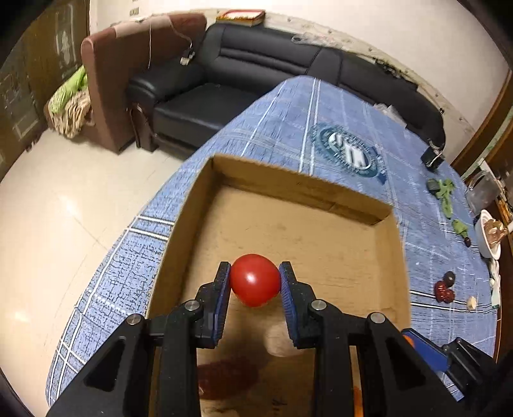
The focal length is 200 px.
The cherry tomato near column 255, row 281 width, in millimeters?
28 millimeters
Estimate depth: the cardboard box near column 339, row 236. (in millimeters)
194 millimeters
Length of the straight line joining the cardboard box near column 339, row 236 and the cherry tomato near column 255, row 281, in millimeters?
127 millimeters
